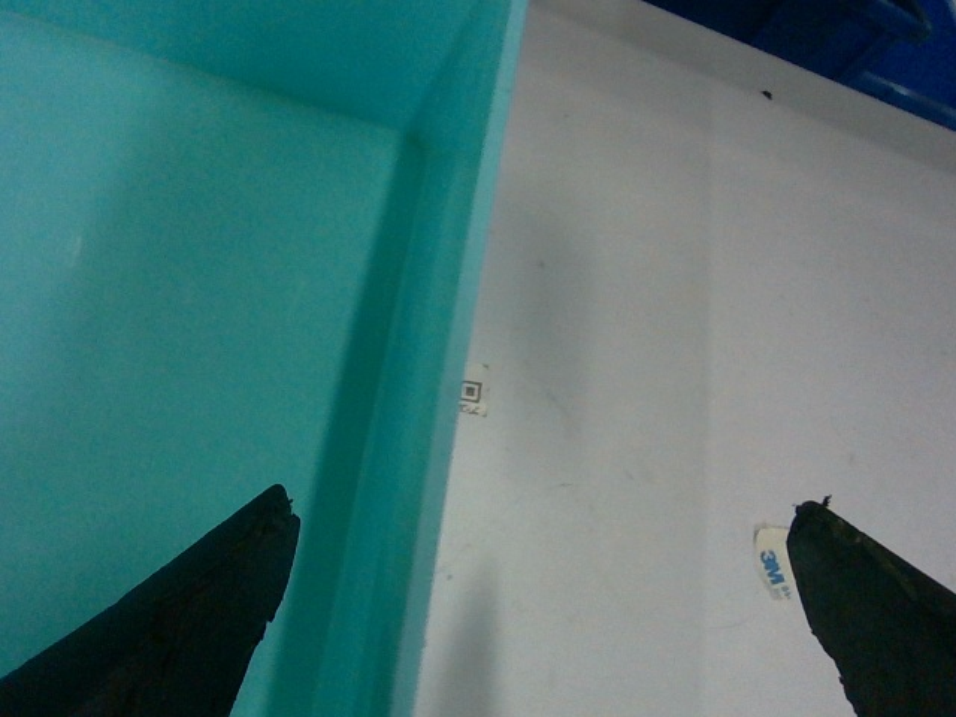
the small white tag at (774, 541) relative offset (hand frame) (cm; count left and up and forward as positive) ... [-10.3, -10.6, +9.4]
